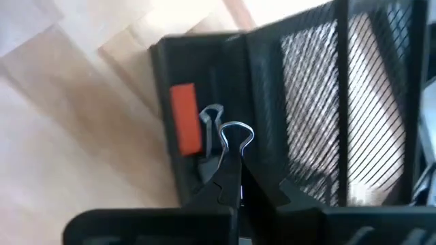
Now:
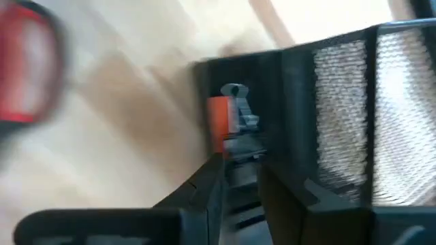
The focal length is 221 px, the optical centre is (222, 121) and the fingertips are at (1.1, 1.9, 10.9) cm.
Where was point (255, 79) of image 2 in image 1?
[221, 68]
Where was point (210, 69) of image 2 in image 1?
[170, 52]
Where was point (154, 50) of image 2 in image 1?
[104, 29]
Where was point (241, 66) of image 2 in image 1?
[203, 51]
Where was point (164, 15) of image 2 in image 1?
out of view
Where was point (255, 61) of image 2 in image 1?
[219, 48]
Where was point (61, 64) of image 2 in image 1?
out of view
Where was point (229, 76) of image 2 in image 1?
[190, 61]
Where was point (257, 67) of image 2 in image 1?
[222, 55]
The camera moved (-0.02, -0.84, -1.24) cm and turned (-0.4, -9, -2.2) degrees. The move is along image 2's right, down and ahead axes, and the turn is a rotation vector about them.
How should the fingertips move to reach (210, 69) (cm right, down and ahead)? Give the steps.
Match in image 1: (170, 52)
Lens distortion: small
Corrected for the turn = (170, 52) rotated by (0.4, 9, 2.2) degrees = (208, 51)
Shift in y = 51 − 69 = -18 px
Pixels from centre = 51 − 121 = -70 px
Depth = (focal length × move down − pixels from centre × move ahead) ÷ shift = (221 × (-0.84) − (-70) × (-1.24)) ÷ (-18) = (-185.64 − 86.8) ÷ (-18) = -272.44 ÷ (-18) = 15.1 cm
Right of the camera = (x − centre x) × depth ÷ focal length = (210 − 222) × 15.1 ÷ 221 = -0.8 cm
Down from the camera = (y − centre y) × depth ÷ focal length = (69 − 121) × 15.1 ÷ 221 = -3.6 cm
From the fingertips = (right, down, depth) − fingertips = (-0.8, -3.6, 15.1) − (1.1, 1.9, 10.9) = (-1.9, -5.5, 4.2) cm
Would closing now pinch that exact spot? no
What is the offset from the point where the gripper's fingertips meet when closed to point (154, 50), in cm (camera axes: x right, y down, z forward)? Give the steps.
Match in image 1: (104, 29)
Lens distortion: small
Corrected for the turn = (104, 29) rotated by (0.4, 9, 2.2) degrees = (149, 30)
Shift in y = 30 − 50 = -20 px
Pixels from centre = 30 − 121 = -91 px
Depth = (focal length × move down − pixels from centre × move ahead) ÷ shift = (221 × (-0.84) − (-91) × (-1.24)) ÷ (-20) = (-185.64 − 112.84) ÷ (-20) = -298.48 ÷ (-20) = 14.9 cm
Right of the camera = (x − centre x) × depth ÷ focal length = (154 − 222) × 14.9 ÷ 221 = -4.6 cm
Down from the camera = (y − centre y) × depth ÷ focal length = (50 − 121) × 14.9 ÷ 221 = -4.8 cm
From the fingertips = (right, down, depth) − fingertips = (-4.6, -4.8, 14.9) − (1.1, 1.9, 10.9) = (-5.7, -6.7, 4.0) cm
Would closing now pinch that exact spot? no
